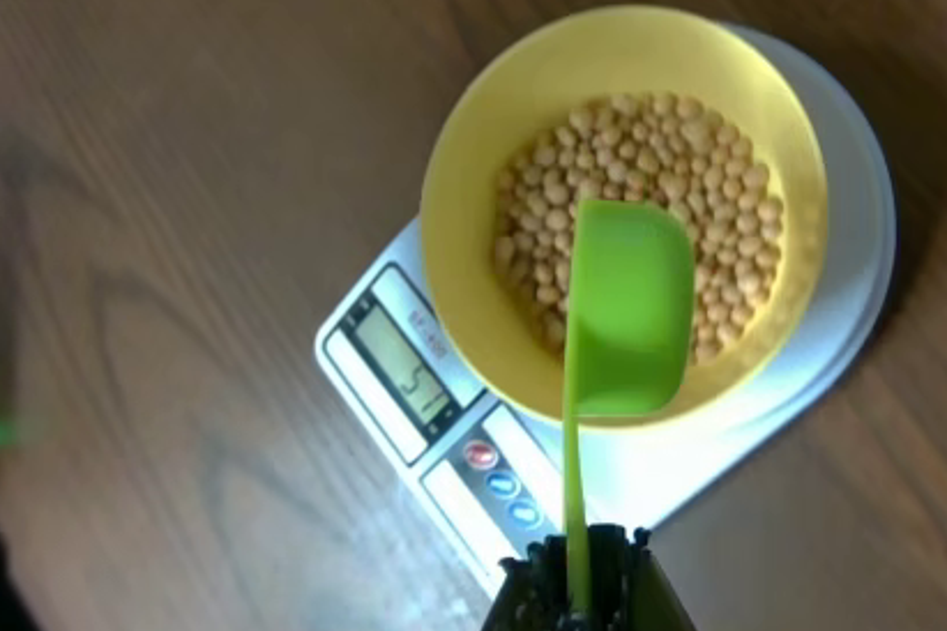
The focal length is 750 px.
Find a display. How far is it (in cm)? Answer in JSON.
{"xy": [376, 332], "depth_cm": 31.4}
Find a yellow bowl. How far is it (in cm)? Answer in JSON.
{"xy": [623, 47], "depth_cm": 22.2}
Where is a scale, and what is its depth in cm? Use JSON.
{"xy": [468, 447], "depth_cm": 29.9}
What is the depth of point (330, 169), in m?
0.340
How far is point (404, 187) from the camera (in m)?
0.328
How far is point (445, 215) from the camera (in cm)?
23.6
